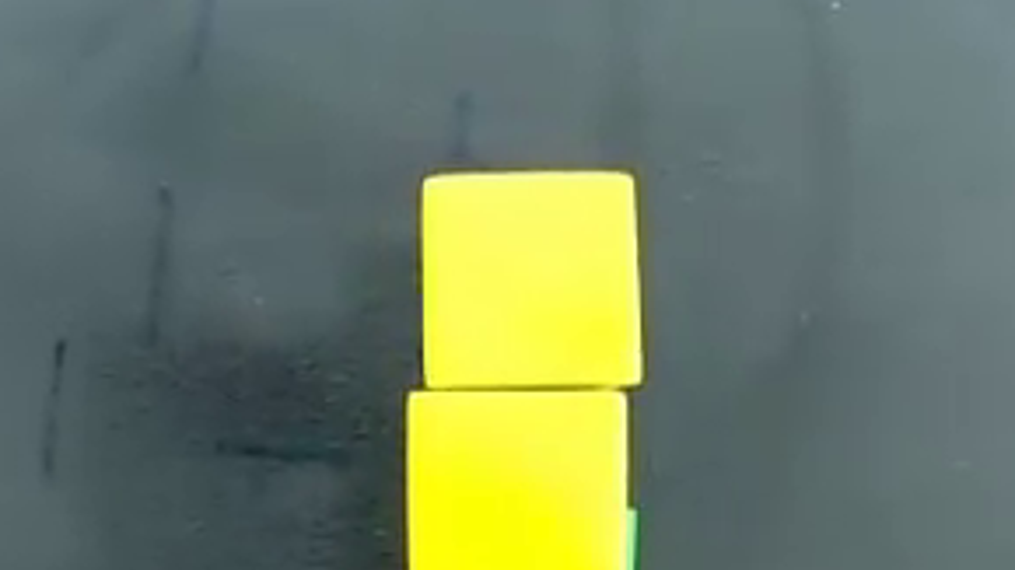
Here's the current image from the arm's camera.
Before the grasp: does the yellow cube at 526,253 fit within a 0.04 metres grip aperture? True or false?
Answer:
True
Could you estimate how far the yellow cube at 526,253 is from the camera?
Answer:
~0.103 metres
